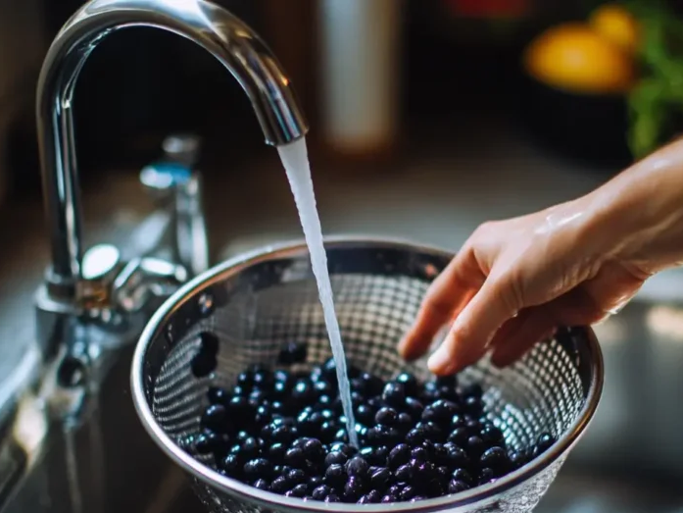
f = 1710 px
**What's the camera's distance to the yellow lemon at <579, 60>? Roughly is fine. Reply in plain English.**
Somewhere near 127 centimetres.

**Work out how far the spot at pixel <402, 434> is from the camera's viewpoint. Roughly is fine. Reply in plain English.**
It's 90 centimetres away.

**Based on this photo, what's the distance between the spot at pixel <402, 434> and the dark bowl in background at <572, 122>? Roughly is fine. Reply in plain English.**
They're about 47 centimetres apart.

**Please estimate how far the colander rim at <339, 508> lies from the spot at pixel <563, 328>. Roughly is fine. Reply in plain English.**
Somewhere around 20 centimetres.

